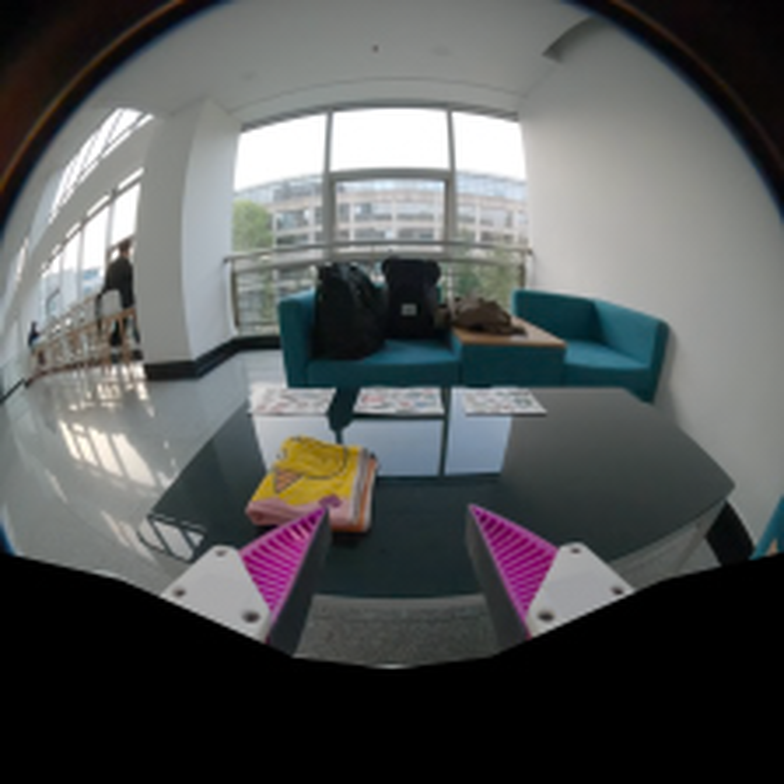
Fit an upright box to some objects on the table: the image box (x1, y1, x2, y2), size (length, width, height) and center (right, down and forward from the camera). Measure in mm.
- yellow folded towel: [245, 438, 378, 532], [166, 163, 47], [-113, 140, 440] mm

